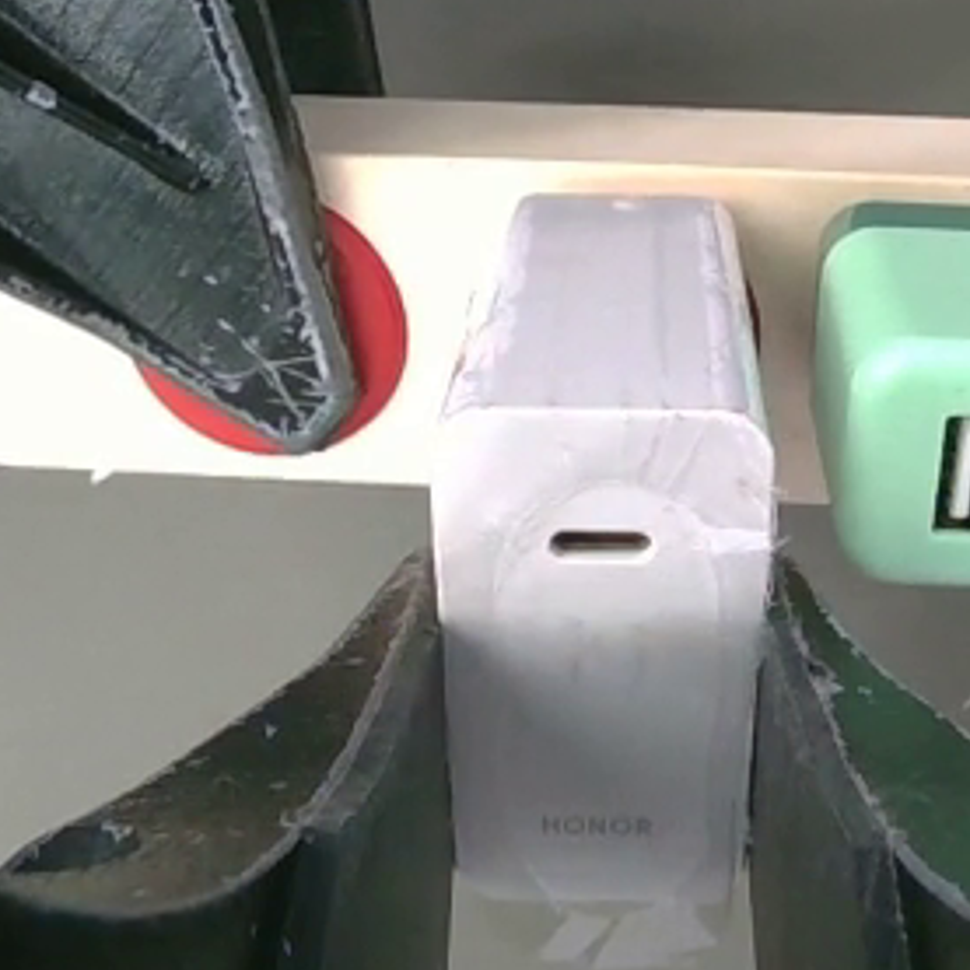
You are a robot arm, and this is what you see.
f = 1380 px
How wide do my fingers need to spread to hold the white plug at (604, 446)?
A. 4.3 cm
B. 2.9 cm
B
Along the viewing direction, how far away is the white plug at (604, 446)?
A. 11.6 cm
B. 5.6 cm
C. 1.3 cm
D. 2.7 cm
A
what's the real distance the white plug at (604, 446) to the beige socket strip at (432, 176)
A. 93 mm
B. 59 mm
B
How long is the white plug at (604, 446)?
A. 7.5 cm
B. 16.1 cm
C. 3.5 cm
A
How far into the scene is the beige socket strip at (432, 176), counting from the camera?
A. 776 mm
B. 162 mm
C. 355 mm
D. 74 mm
B
